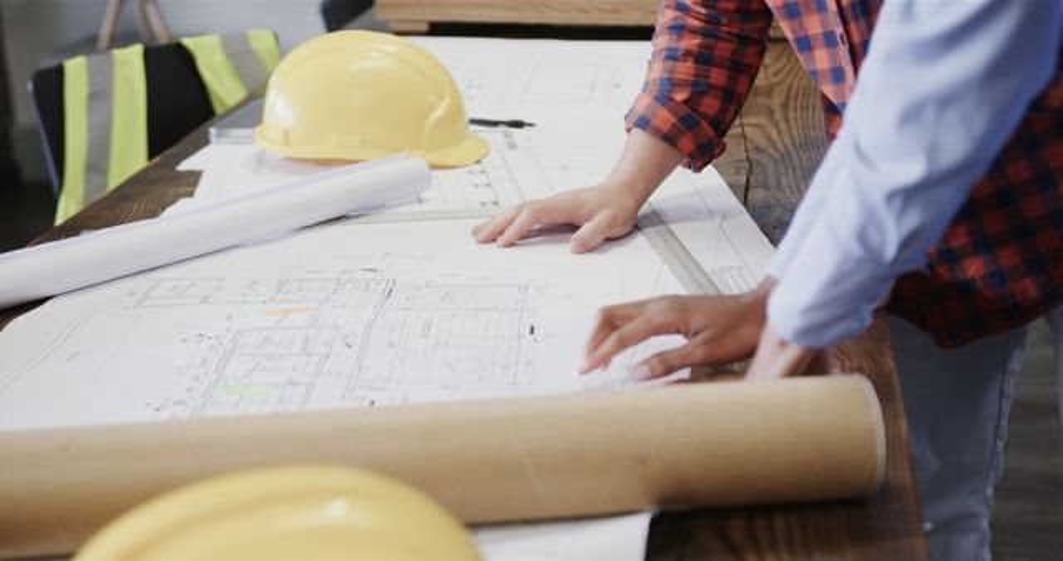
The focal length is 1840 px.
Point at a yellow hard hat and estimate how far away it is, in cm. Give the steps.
Pixel: (366, 103)
Opposite edges: (266, 92), (467, 118)
Span in the image = √((467 - 266)² + (118 - 92)²) = 203 px
True span ≈ 25.1 cm
Depth = focal length · true span / span in the image = 1840 · 25.1 / 203 = 227.5 cm
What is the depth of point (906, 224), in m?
1.474
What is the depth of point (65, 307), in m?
1.886
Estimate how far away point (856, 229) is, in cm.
148.9
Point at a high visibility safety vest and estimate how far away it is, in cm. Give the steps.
Pixel: (127, 107)
Opposite edges: (63, 153), (268, 30)
Span in the image = √((268 - 63)² + (153 - 30)²) = 239 px
True span ≈ 36.8 cm
Depth = focal length · true span / span in the image = 1840 · 36.8 / 239 = 283.3 cm
